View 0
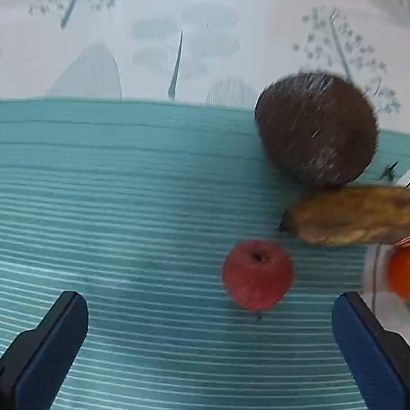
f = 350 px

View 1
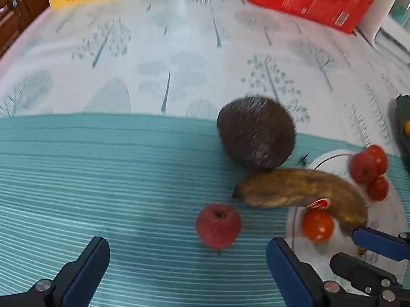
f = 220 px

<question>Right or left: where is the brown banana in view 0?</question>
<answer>right</answer>
